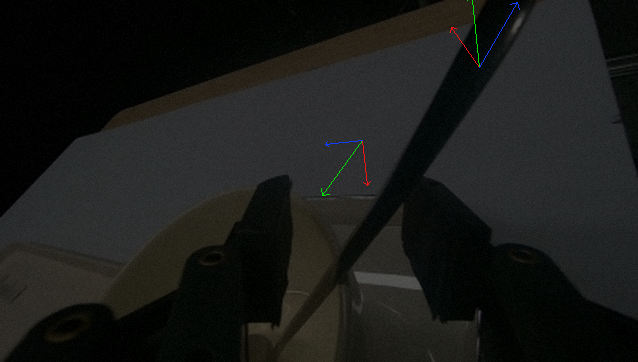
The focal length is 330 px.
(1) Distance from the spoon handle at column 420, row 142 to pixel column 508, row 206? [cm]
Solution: 12.4 cm
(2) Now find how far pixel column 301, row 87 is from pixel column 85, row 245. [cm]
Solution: 27.9 cm
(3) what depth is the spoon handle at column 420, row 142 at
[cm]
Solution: 5.4 cm
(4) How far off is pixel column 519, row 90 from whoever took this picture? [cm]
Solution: 19.3 cm
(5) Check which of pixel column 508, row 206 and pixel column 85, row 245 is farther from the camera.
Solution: pixel column 85, row 245
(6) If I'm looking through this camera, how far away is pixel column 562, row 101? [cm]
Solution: 17.4 cm
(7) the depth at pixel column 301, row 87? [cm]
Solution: 32.7 cm
